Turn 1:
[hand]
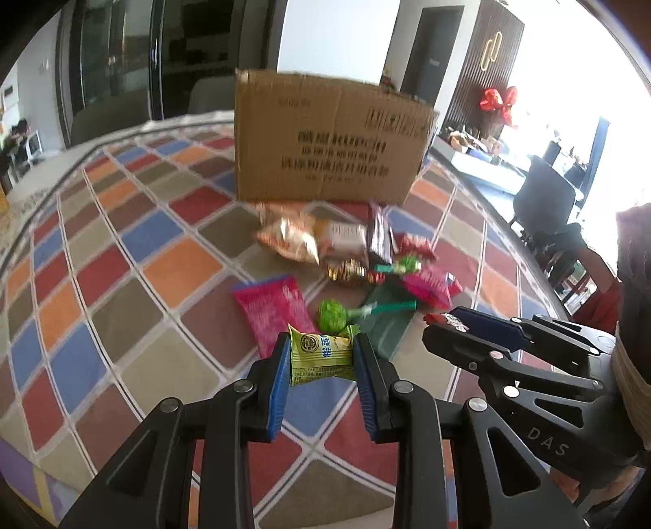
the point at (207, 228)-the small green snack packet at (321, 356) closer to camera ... The small green snack packet at (321, 356)
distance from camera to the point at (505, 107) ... 159 cm
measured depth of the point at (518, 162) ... 221 cm
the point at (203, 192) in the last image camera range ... 29 cm
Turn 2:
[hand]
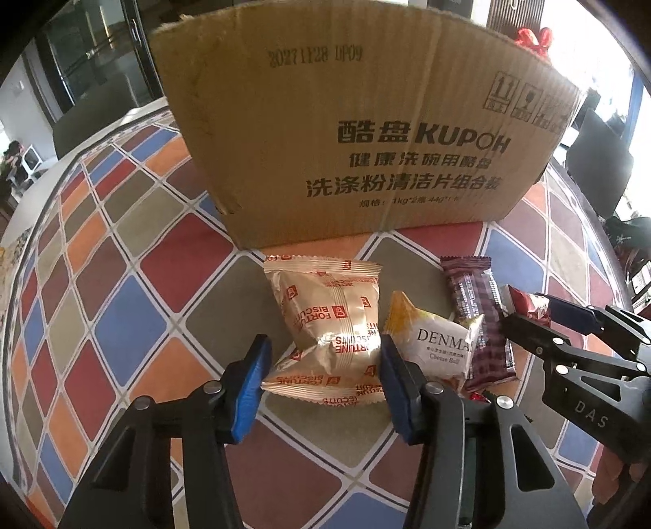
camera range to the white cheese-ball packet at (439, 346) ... 12 cm
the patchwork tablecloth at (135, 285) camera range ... 16 cm
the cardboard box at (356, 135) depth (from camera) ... 10 cm
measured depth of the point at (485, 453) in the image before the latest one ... 4 cm
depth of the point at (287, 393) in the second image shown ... 10 cm
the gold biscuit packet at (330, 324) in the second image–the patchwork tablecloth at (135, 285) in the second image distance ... 17 cm
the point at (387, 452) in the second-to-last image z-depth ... 14 cm
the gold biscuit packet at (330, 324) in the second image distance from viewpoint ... 11 cm
